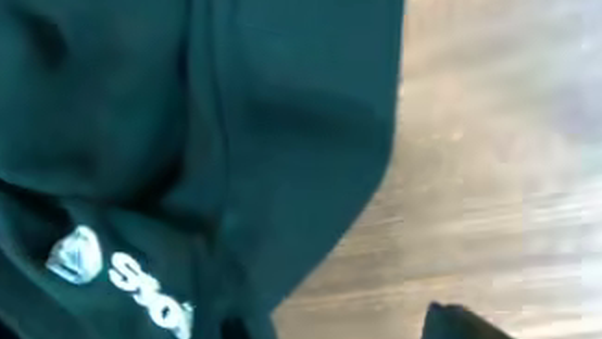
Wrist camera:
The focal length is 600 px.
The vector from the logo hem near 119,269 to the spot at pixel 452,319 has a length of fourteen centimetres.
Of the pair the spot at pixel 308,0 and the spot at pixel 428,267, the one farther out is the spot at pixel 428,267.
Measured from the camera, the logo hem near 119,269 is twenty-one centimetres away.
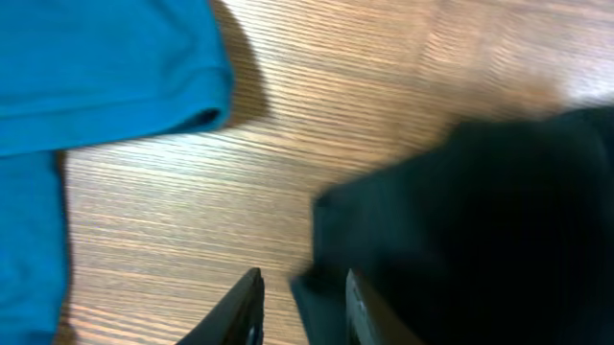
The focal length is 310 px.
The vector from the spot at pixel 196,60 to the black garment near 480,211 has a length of seventeen centimetres.
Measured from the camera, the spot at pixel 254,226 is eighteen centimetres away.
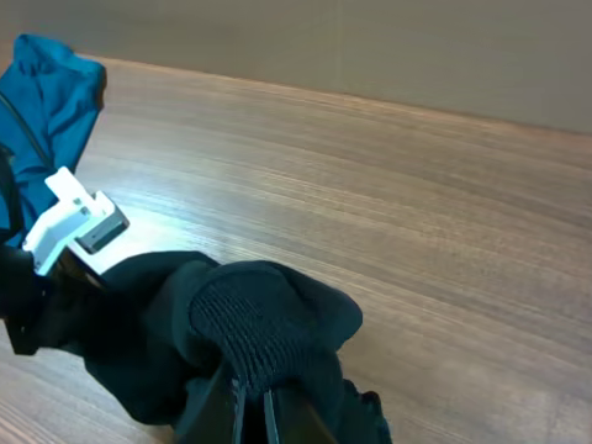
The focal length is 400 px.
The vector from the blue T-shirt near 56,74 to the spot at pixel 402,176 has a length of fifty-five centimetres.
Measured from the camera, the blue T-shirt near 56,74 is sixty centimetres away.
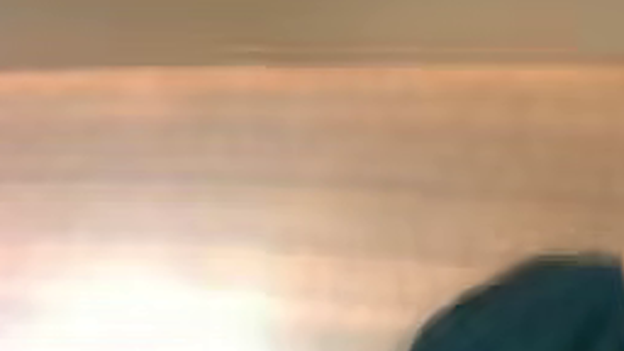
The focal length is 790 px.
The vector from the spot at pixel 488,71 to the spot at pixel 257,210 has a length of seventeen centimetres.
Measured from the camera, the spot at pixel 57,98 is sixty-one centimetres away.
